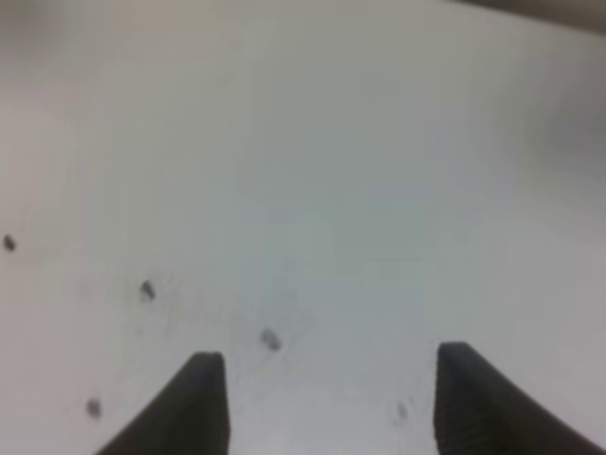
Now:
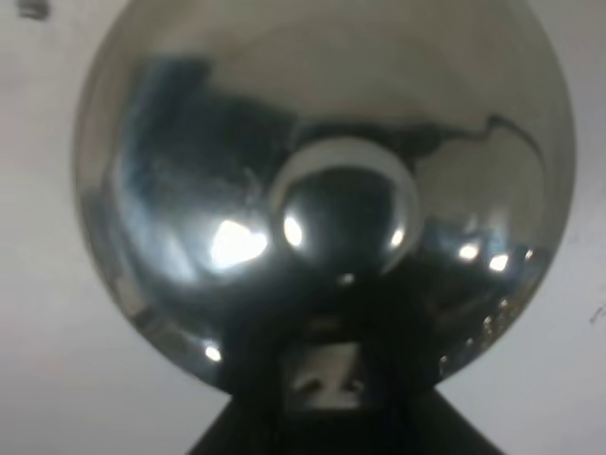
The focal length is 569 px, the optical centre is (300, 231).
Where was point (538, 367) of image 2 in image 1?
out of view
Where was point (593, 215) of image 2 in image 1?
out of view
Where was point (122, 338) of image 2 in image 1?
out of view
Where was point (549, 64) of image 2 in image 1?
out of view
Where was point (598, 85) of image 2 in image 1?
out of view
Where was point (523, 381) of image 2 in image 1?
out of view
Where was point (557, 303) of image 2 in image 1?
out of view
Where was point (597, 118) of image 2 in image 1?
out of view
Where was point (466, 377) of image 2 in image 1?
out of view
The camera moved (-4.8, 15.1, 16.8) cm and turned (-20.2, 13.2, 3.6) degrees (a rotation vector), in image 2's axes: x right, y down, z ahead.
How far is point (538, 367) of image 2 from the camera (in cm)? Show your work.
In image 1: out of view, so can't triangulate
Depth ≈ 20.1 cm
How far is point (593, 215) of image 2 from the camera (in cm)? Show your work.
In image 1: out of view, so can't triangulate
Depth ≈ 18.5 cm
